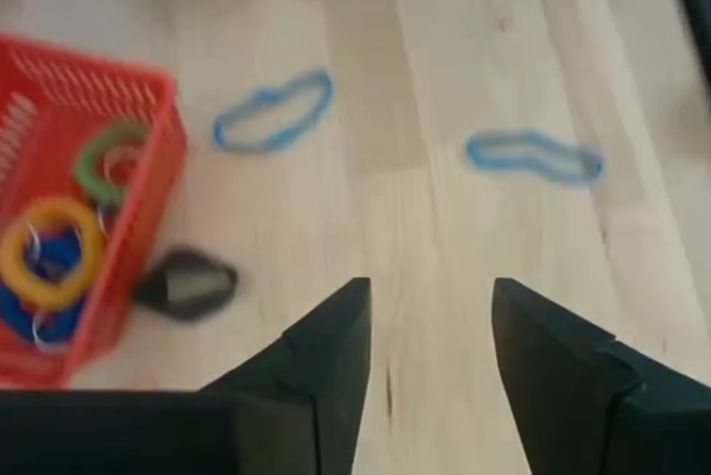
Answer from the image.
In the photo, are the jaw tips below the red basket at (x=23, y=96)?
yes

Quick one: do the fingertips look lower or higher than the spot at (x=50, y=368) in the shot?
higher

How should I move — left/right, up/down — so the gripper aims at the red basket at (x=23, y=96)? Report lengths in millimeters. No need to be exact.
left by 216, up by 30

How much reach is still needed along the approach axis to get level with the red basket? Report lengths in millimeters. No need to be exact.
172

